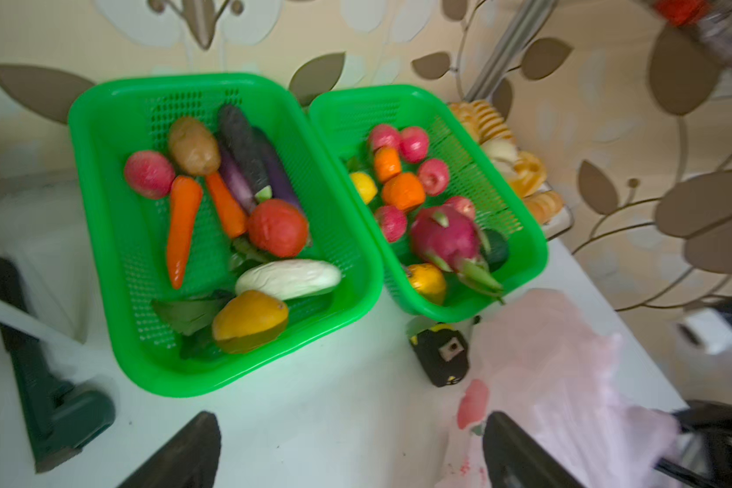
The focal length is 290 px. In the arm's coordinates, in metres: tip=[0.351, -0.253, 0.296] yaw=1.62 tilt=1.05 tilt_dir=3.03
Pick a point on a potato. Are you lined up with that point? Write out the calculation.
Potato: pixel (193, 145)
Spot straight below the gripper: (282, 452)
Error right in the image: about -0.157 m
Error up in the image: about 0.313 m
Image right, in the arm's axes = (cos(yaw), sin(yaw)) = (cos(1.62), sin(1.62)) = (-0.049, 0.999)
Image up, in the arm's axes = (-sin(yaw), cos(yaw)) = (-0.999, -0.049)
Move = error right * image right + error up * image up = -0.157 * (-0.049, 0.999) + 0.313 * (-0.999, -0.049) = (-0.305, -0.172) m
New position = tip + move = (0.351, -0.253) + (-0.305, -0.172) = (0.046, -0.425) m
Length of the move = sqrt((-0.305)^2 + (-0.172)^2) = 0.350 m
Lined up (within 0.02 m)? 0.350 >= 0.02, so no
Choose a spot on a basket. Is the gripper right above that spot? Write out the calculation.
Basket: pixel (97, 191)
Spot straight below the gripper: (282, 452)
Error right in the image: about -0.217 m
Error up in the image: about 0.209 m
Image right, in the arm's axes = (cos(yaw), sin(yaw)) = (cos(1.62), sin(1.62)) = (-0.049, 0.999)
Image up, in the arm's axes = (-sin(yaw), cos(yaw)) = (-0.999, -0.049)
Move = error right * image right + error up * image up = -0.217 * (-0.049, 0.999) + 0.209 * (-0.999, -0.049) = (-0.198, -0.227) m
New position = tip + move = (0.351, -0.253) + (-0.198, -0.227) = (0.153, -0.480) m
Length of the move = sqrt((-0.198)^2 + (-0.227)^2) = 0.301 m
Lined up (within 0.02 m)? 0.301 >= 0.02, so no
